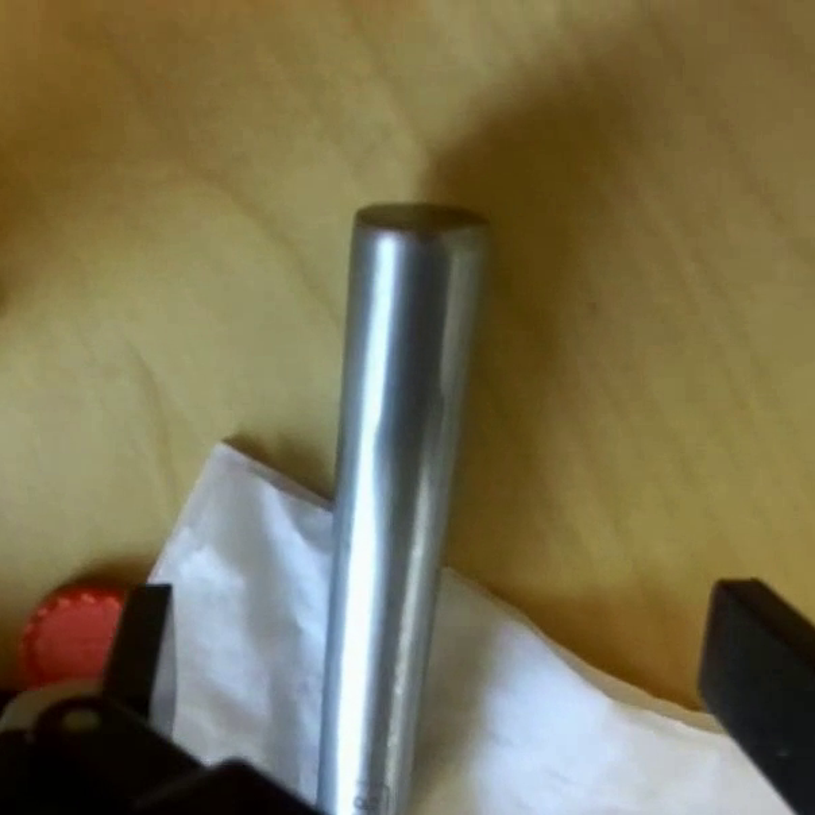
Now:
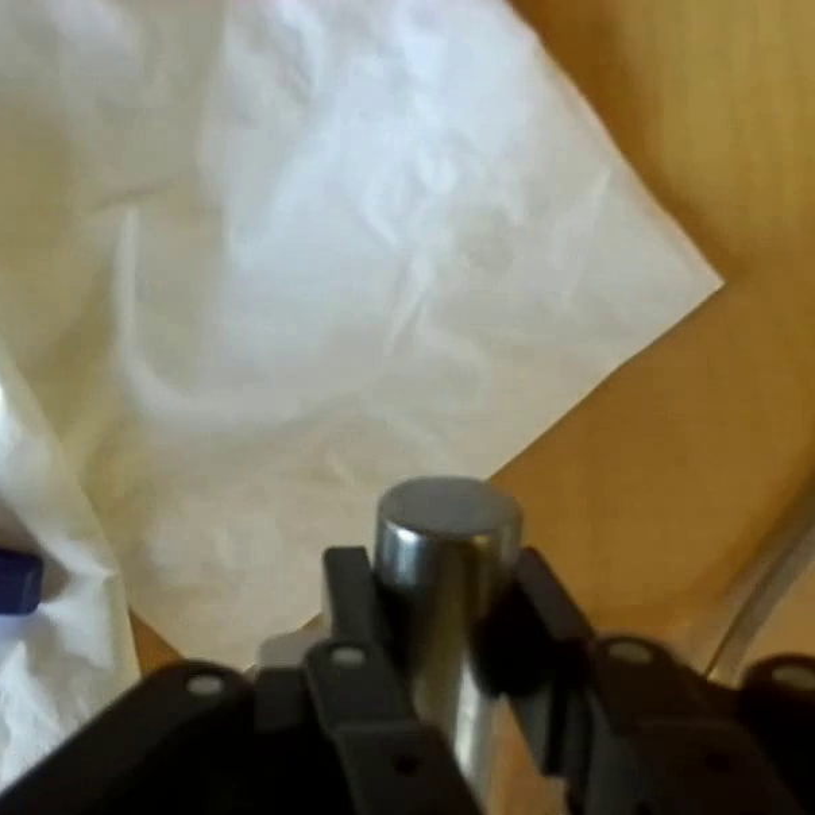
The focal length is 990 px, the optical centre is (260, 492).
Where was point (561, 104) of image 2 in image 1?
[645, 730]
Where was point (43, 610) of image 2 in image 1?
out of view
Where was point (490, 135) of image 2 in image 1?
[578, 769]
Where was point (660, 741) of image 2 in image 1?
on the gripper
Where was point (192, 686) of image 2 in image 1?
on the gripper
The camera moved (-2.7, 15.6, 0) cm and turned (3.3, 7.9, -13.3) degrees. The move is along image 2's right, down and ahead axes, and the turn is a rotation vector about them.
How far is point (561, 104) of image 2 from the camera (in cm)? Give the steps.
In image 1: (645, 730)
Lens distortion: small
Without the rotation = (645, 730) rotated by (-3.3, -7.9, 13.3) degrees = (432, 846)
Shift in y = 846 - 104 = 742 px
Pixels from centre = 846 - 492 = 354 px
Depth = (focal length * move down - pixels from centre * move ahead) / shift = (990 * 15.6 - 354 * 0) / 742 = (15444 - 0) / 742 = 15444 / 742 = 20.8 cm
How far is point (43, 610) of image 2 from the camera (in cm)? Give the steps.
In image 1: out of view, so can't triangulate
Depth by eye ~ 26.3 cm
